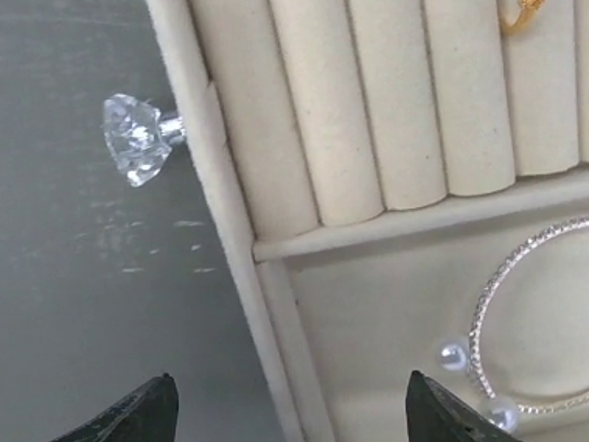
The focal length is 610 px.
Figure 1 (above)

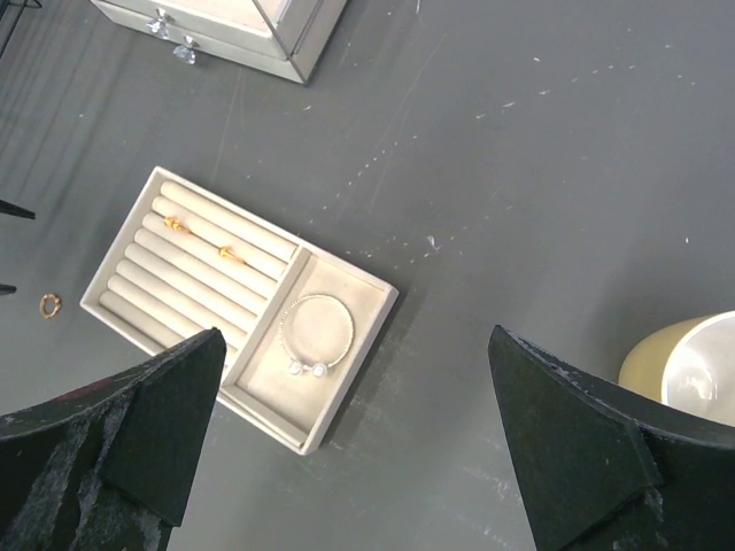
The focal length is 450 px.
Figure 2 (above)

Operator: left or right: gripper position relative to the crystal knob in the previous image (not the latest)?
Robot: Right
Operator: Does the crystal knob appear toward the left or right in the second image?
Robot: Left
